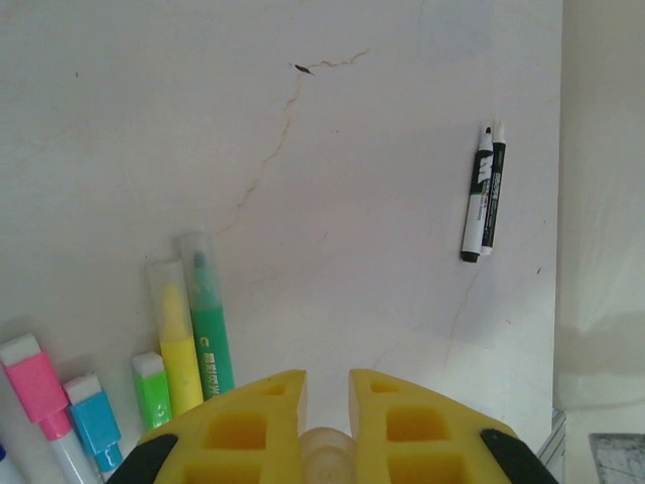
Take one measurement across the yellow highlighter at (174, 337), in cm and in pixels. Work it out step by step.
Real size ≈ 1.4 cm
Endpoints: (160, 340), (191, 335)
Apparent size = √((191 − 160)² + (340 − 335)²) = 31 px
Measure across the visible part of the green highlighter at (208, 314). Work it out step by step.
Real size ≈ 1.4 cm
Endpoints: (192, 317), (222, 312)
Apparent size = √((222 − 192)² + (317 − 312)²) = 30 px
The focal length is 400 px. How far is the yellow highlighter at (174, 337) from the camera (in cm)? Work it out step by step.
Distance from the camera = focal length × real size / apparent size = 400 × 1.4 / 31 = 18.1 cm
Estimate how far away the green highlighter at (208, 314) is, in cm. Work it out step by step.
Distance from the camera = focal length × real size / apparent size = 400 × 1.4 / 30 = 18.7 cm
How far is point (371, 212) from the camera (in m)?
0.282
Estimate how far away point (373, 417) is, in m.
0.068
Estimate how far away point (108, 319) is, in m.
0.168
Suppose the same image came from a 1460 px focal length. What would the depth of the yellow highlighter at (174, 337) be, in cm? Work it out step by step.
Distance from the camera = focal length × real size / apparent size = 1460 × 1.4 / 31 = 65.9 cm
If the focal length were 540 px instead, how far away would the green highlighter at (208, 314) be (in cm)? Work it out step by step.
Distance from the camera = focal length × real size / apparent size = 540 × 1.4 / 30 = 25.2 cm
